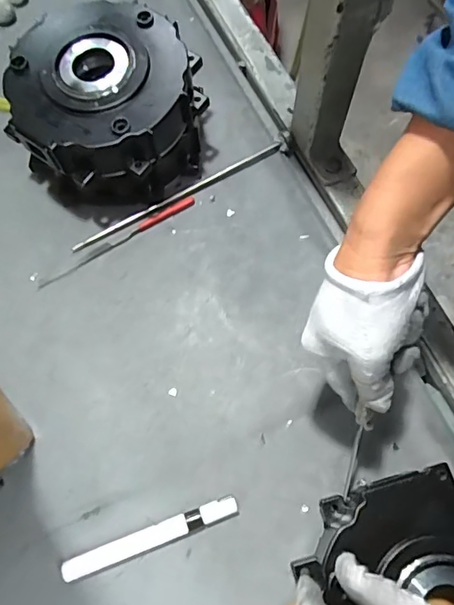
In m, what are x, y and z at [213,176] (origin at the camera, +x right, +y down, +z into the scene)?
(-0.015, -0.131, 0.518)

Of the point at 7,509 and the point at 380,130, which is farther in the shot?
the point at 380,130

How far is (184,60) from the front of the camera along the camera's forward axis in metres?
0.46

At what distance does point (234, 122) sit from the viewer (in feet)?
1.79

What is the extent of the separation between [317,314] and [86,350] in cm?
24.0

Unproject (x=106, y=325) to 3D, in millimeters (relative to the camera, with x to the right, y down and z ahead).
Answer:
(-113, 22, 469)

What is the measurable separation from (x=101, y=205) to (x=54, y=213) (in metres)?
0.05

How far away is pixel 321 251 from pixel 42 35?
0.35 m

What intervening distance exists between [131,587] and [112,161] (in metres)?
0.36

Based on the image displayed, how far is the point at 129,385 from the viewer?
448 mm

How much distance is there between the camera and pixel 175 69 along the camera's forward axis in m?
0.45

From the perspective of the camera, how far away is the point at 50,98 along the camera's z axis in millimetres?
440

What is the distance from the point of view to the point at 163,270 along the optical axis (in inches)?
19.35

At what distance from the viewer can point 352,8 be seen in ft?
1.18

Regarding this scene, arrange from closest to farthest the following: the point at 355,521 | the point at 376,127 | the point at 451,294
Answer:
the point at 355,521
the point at 451,294
the point at 376,127

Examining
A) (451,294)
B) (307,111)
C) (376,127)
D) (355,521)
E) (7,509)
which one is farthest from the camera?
(376,127)

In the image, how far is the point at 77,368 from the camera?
17.81 inches

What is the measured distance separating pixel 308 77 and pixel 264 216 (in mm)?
135

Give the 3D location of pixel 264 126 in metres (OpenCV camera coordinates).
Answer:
(0.040, -0.191, 0.540)

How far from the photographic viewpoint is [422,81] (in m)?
0.26

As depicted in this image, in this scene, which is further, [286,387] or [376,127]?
[376,127]

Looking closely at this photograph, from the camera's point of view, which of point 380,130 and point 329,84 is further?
point 380,130

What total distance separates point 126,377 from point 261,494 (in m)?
0.15
